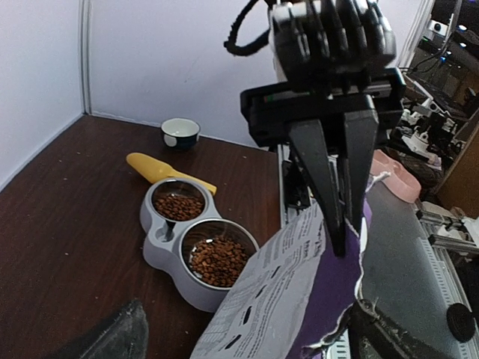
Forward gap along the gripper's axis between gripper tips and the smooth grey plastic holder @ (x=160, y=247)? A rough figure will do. About 26 centimetres.
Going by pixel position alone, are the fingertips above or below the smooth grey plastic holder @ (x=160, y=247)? Below.
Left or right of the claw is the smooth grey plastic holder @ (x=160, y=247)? Left.
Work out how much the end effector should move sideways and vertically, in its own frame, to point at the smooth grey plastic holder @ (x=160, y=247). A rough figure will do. 15 centimetres to the left and 17 centimetres down.
